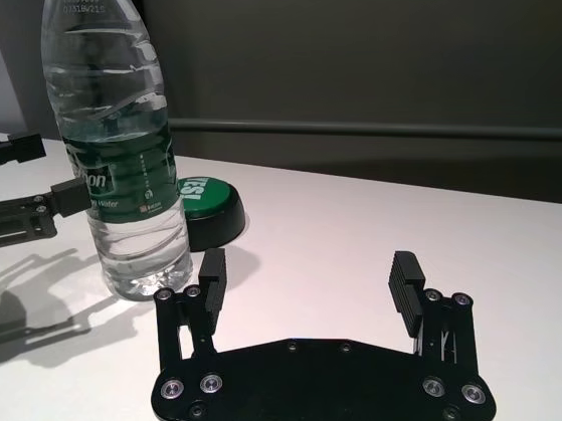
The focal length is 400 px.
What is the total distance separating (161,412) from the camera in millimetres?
93

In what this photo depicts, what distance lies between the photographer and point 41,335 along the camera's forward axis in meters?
0.249

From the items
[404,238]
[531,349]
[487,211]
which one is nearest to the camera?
[531,349]

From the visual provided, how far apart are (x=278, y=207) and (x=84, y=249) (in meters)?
0.175

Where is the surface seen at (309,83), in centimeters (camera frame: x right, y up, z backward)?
(6.0, 27.0, -84.6)

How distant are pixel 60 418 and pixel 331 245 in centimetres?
21.6

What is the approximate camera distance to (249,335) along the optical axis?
24.7cm

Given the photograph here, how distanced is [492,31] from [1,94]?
0.829 metres

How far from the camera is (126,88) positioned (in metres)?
0.208

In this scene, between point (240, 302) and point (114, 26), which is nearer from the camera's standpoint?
point (114, 26)

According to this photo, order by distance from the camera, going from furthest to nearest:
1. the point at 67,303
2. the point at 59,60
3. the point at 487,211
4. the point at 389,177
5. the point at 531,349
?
the point at 389,177 > the point at 487,211 > the point at 67,303 > the point at 531,349 > the point at 59,60

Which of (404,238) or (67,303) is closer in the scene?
(67,303)

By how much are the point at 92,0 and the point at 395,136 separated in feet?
1.861

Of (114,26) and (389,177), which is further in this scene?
(389,177)

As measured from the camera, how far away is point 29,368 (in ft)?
0.746

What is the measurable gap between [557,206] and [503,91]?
0.493 m

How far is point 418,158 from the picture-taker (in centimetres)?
87.5

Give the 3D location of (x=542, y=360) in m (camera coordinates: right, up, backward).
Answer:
(0.152, -0.087, -0.227)

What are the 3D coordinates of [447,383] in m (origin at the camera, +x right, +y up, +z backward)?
(0.042, -0.043, -0.098)

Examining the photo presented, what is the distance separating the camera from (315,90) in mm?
851

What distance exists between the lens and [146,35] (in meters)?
0.218

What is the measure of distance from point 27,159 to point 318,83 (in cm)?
67.3

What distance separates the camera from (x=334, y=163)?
3.022 ft
